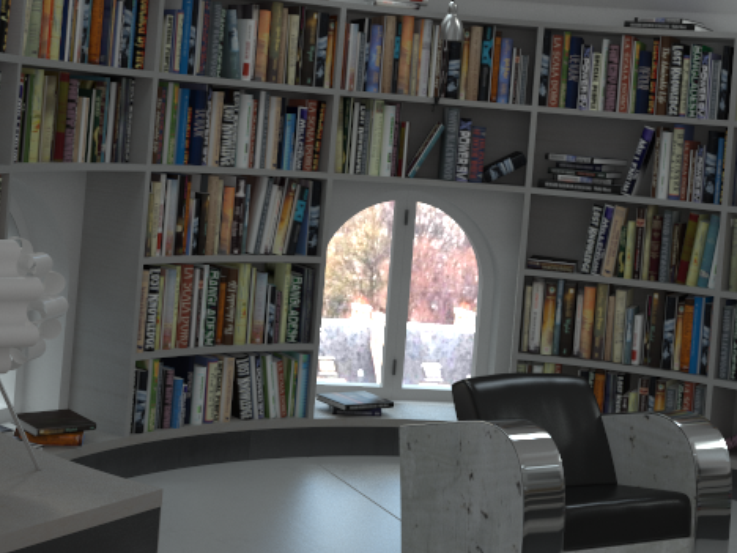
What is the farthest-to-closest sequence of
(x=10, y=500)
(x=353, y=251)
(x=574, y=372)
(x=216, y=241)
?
(x=353, y=251) > (x=574, y=372) > (x=216, y=241) > (x=10, y=500)

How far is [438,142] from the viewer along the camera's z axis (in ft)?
22.0

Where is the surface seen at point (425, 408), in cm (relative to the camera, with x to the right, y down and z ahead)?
(28, 63, 681)

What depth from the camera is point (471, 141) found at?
6.44 m

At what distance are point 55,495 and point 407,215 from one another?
3972 millimetres

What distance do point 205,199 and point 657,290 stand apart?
81.9 inches

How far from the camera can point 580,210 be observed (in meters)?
6.72

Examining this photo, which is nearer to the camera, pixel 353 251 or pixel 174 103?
pixel 174 103

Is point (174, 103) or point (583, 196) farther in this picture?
point (583, 196)

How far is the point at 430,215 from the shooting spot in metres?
33.6

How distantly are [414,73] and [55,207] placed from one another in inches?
68.2

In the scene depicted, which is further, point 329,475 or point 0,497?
point 329,475

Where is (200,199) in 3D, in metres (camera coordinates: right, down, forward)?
(-0.71, -0.33, 5.99)

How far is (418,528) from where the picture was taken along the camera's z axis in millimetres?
4611

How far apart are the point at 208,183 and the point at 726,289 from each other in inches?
92.5

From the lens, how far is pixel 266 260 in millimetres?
6199

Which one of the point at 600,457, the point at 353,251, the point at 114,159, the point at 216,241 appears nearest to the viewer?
the point at 600,457

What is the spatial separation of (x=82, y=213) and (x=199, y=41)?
2.85ft

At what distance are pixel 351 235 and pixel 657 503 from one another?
28675 millimetres

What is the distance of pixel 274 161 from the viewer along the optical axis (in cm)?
622

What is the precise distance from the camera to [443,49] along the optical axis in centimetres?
640

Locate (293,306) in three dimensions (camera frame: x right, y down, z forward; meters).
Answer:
(-0.33, 0.13, 6.33)

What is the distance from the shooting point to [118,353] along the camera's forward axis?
19.1ft
